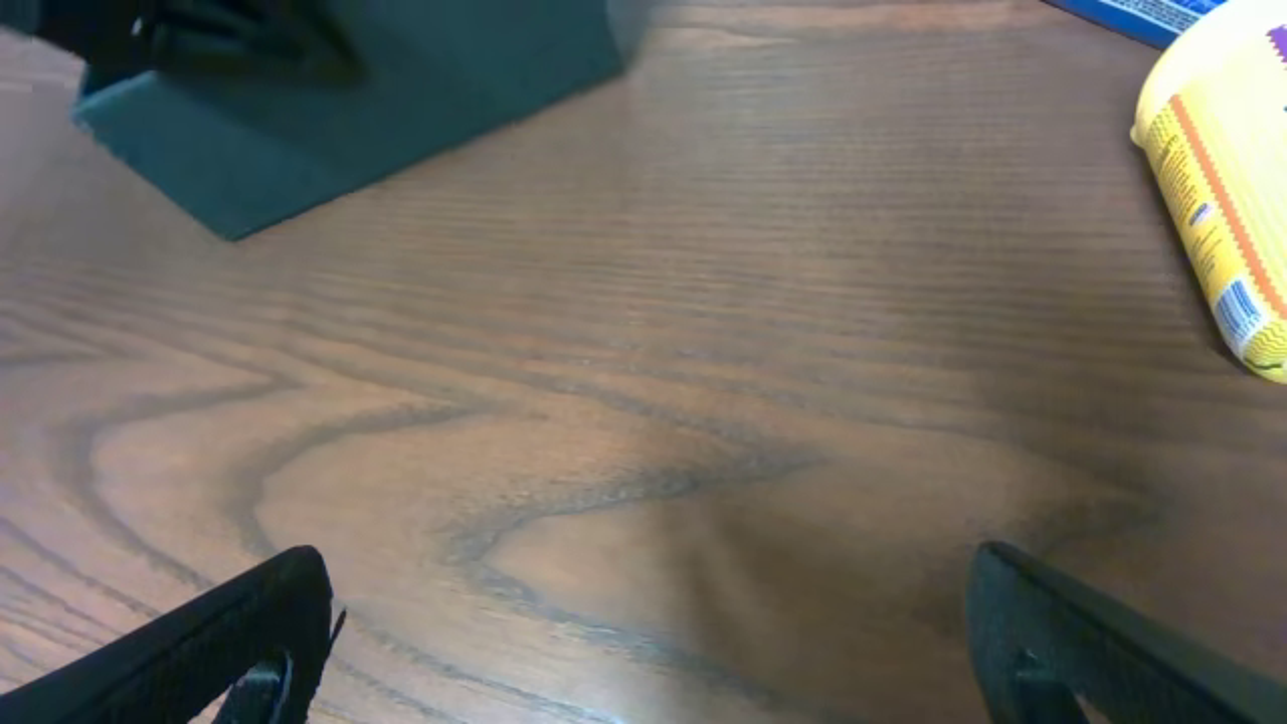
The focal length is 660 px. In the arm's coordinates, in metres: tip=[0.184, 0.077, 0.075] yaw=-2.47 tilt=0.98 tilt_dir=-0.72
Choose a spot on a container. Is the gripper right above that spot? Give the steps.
Container: at (1209, 131)
Where the gripper would land: (724, 659)
Error right in the picture: about 0.135 m
Error up in the picture: about 0.114 m
Picture right, in the arm's axes = (cos(yaw), sin(yaw)) = (cos(-2.47), sin(-2.47)) = (-0.783, -0.622)
Picture up, in the arm's axes = (-sin(yaw), cos(yaw)) = (0.622, -0.783)
Move = error right * picture right + error up * picture up = 0.135 * (-0.783, -0.622) + 0.114 * (0.622, -0.783) = (-0.035, -0.173) m
New position = tip + move = (0.184, 0.077) + (-0.035, -0.173) = (0.149, -0.096) m
Length of the move = sqrt((-0.035)^2 + (-0.173)^2) = 0.177 m
Lined up (within 0.02 m)? 0.177 >= 0.02, so no
